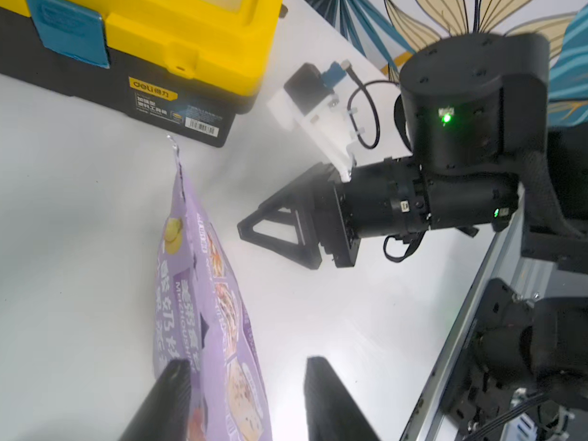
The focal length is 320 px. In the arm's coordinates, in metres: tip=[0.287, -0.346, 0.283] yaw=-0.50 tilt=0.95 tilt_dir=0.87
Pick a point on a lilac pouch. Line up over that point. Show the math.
Lilac pouch: pixel (203, 331)
Spot straight below the gripper: (205, 363)
Gap right in the image: about -0.003 m
Gap up in the image: about 0.013 m
Image right, in the arm's axes = (cos(yaw), sin(yaw)) = (cos(-0.50), sin(-0.50)) = (0.878, -0.479)
Image up, in the arm's axes = (-sin(yaw), cos(yaw)) = (0.479, 0.878)
Move = gap right * image right + gap up * image up = -0.003 * (0.878, -0.479) + 0.013 * (0.479, 0.878) = (0.004, 0.013) m
New position = tip + move = (0.287, -0.346) + (0.004, 0.013) = (0.291, -0.333) m
Distance to move = sqrt(0.004^2 + 0.013^2) = 0.014 m
Lined up before moving (within 0.02 m)? 0.014 < 0.02, so yes
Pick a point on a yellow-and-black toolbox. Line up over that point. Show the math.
Yellow-and-black toolbox: pixel (120, 4)
Spot straight below the gripper: (205, 363)
Gap right in the image: about -0.082 m
Gap up in the image: about 0.253 m
Image right, in the arm's axes = (cos(yaw), sin(yaw)) = (cos(-0.50), sin(-0.50)) = (0.878, -0.479)
Image up, in the arm's axes = (-sin(yaw), cos(yaw)) = (0.479, 0.878)
Move = gap right * image right + gap up * image up = -0.082 * (0.878, -0.479) + 0.253 * (0.479, 0.878) = (0.049, 0.261) m
New position = tip + move = (0.287, -0.346) + (0.049, 0.261) = (0.336, -0.085) m
Distance to move = sqrt(0.049^2 + 0.261^2) = 0.266 m
Lined up before moving (within 0.02 m)? 0.266 >= 0.02, so no
